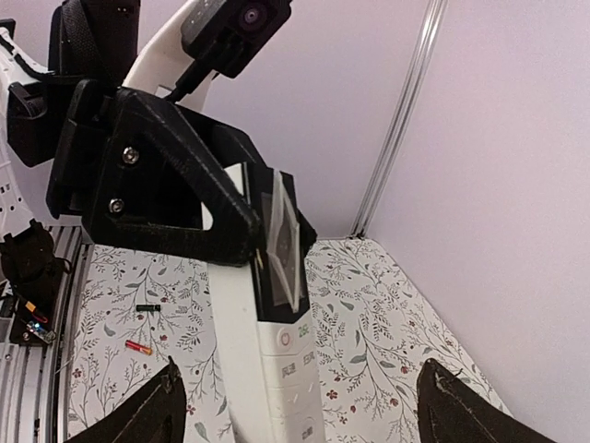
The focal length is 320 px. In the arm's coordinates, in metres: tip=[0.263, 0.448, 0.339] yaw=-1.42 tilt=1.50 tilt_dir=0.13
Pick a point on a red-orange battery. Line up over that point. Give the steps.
Red-orange battery: at (132, 345)
Spot straight below the gripper: (300, 380)
Gap right in the picture ≈ -0.176 m
Gap up in the picture ≈ 0.202 m
Picture right, in the arm's axes = (cos(yaw), sin(yaw)) = (cos(-1.42), sin(-1.42)) = (0.150, -0.989)
Picture up, in the arm's axes = (-sin(yaw), cos(yaw)) = (0.989, 0.150)
Move = gap right × picture right + gap up × picture up = -0.176 × (0.150, -0.989) + 0.202 × (0.989, 0.150) = (0.173, 0.204) m
Target = tip + move = (0.263, 0.448) + (0.173, 0.204) = (0.436, 0.652) m
Distance to move = √(0.173² + 0.204²) = 0.267 m
Lined up before moving (within 0.02 m)? 0.267 ≥ 0.02, so no
